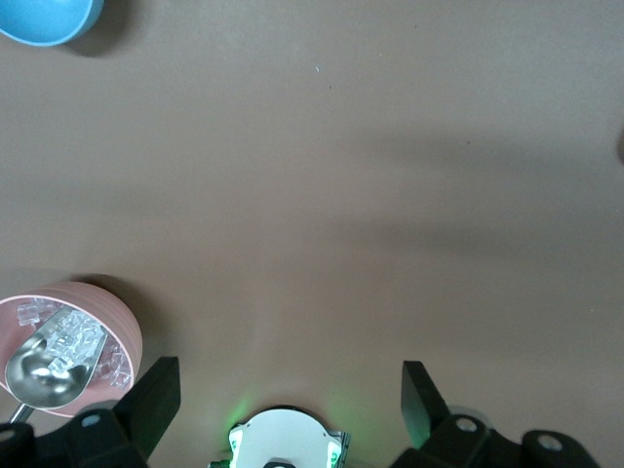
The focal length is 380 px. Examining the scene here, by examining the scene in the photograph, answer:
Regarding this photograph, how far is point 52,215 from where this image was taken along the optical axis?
497 millimetres

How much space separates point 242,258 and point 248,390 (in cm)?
23.4

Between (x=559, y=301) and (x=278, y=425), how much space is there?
0.450 m

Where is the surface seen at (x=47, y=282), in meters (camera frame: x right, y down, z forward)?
(-0.385, 0.063, 0.538)

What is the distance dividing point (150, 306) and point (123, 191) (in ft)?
0.565

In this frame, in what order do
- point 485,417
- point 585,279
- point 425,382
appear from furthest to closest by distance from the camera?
point 485,417
point 585,279
point 425,382

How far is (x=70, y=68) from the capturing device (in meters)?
0.423

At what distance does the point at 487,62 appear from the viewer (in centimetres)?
40.1

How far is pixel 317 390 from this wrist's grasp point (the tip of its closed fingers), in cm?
46.3

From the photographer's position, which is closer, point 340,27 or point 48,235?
point 340,27

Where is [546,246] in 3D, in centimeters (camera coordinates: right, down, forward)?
(29.6, 1.0, 47.9)

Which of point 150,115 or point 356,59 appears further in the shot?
point 150,115

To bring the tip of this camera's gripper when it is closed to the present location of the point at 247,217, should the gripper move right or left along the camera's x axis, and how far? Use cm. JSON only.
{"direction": "left", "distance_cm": 7.7}

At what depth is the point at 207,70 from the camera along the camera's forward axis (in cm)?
41.8

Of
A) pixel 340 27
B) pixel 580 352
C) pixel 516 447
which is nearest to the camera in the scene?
pixel 516 447

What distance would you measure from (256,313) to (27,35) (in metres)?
0.406

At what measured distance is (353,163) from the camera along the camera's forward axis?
45.0 centimetres

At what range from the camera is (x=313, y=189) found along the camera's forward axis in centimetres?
46.5

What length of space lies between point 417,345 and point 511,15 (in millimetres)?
422

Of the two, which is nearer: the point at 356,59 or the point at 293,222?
the point at 356,59

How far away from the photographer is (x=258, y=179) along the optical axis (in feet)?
1.521

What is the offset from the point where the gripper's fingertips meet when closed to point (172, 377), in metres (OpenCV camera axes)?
(-0.045, -0.009, -0.020)

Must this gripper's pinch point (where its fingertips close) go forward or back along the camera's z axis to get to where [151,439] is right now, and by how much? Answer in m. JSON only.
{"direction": "back", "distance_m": 0.038}

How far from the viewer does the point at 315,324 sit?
21.35 inches

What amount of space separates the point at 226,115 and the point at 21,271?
0.380 m

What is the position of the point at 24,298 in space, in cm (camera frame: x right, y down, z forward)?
(-37.7, 7.9, 48.6)

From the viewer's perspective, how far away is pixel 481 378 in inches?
22.30
